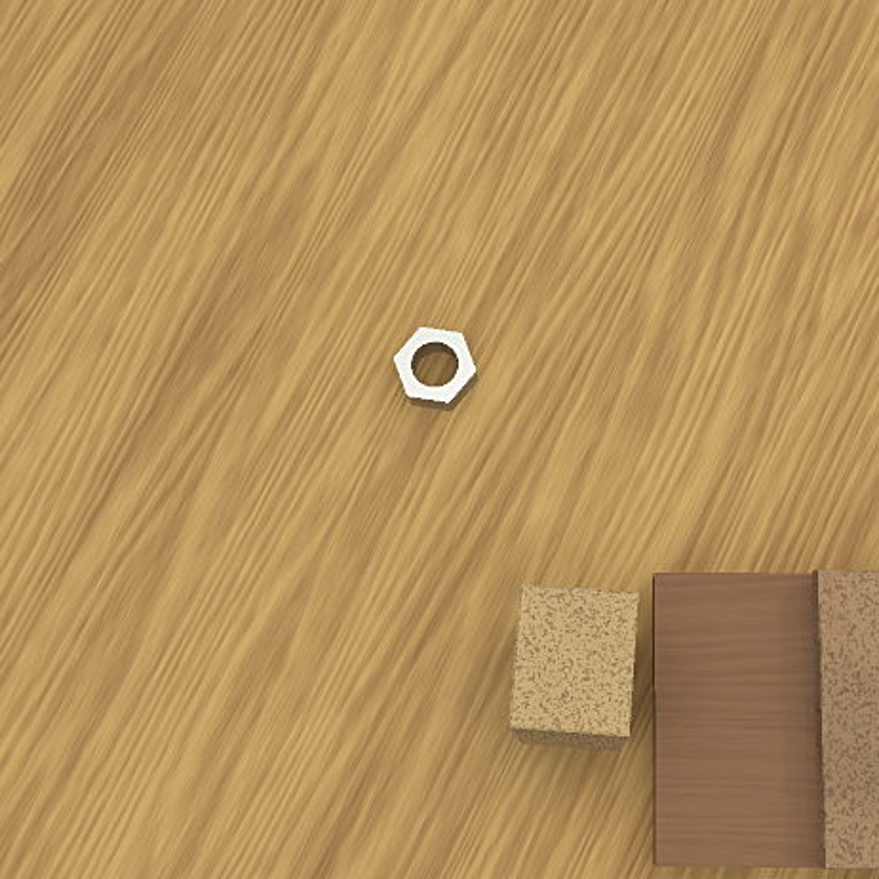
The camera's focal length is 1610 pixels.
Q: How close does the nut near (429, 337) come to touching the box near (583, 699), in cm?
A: 8.2 cm.
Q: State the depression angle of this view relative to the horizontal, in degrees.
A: 76 degrees.
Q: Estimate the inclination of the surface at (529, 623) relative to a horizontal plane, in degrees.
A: 1 degree.
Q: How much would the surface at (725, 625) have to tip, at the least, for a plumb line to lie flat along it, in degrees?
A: 90 degrees.
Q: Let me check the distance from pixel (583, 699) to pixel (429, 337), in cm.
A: 17.2 cm.
